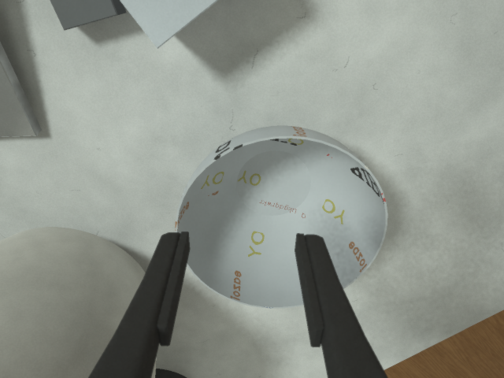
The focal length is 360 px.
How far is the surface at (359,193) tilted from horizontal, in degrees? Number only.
64
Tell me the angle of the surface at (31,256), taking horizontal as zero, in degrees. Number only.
81
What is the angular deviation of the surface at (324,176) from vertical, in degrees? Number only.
51
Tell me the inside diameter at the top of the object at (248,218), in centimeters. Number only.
11.1
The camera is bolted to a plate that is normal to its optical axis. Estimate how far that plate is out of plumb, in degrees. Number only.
60
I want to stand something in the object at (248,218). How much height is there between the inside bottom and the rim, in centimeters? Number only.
5.5
